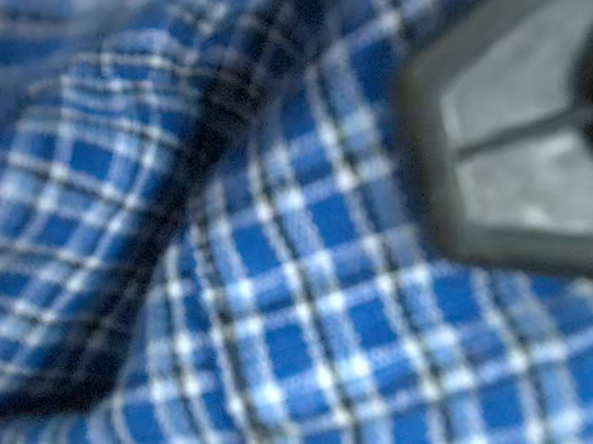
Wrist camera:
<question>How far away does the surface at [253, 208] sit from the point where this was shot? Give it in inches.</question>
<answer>2.3 inches or so.</answer>
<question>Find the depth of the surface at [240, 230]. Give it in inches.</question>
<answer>About 2.3 inches.</answer>
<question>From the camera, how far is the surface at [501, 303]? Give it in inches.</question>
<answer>Approximately 2.3 inches.</answer>
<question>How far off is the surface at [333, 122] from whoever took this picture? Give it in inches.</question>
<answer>2.1 inches, roughly.</answer>
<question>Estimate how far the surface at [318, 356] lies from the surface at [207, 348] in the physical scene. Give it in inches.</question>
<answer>roughly 0.5 inches</answer>
